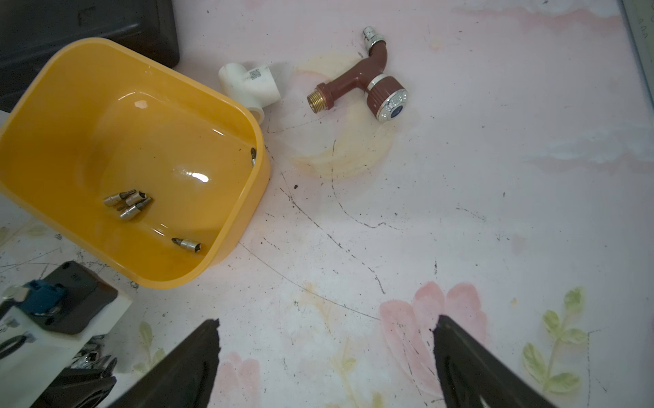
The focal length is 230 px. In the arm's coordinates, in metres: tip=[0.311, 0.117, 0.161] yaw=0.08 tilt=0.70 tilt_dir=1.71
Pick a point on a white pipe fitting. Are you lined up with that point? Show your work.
White pipe fitting: pixel (248, 83)
Where the gripper would land if lowered vertically: (332, 286)
Error right in the picture ≈ -0.087 m
Error up in the picture ≈ 0.195 m
Picture right, in the arm's axes = (cos(yaw), sin(yaw)) = (cos(0.08), sin(0.08)) = (0.997, 0.080)
Picture up, in the arm's axes = (-sin(yaw), cos(yaw)) = (-0.080, 0.997)
Move = error right × picture right + error up × picture up = -0.087 × (0.997, 0.080) + 0.195 × (-0.080, 0.997) = (-0.102, 0.187) m
Target = tip + move = (0.311, 0.117) + (-0.102, 0.187) = (0.209, 0.304) m
Length of the move = √((-0.102)² + 0.187²) = 0.213 m
Lined up (within 0.02 m)? 0.213 ≥ 0.02, so no
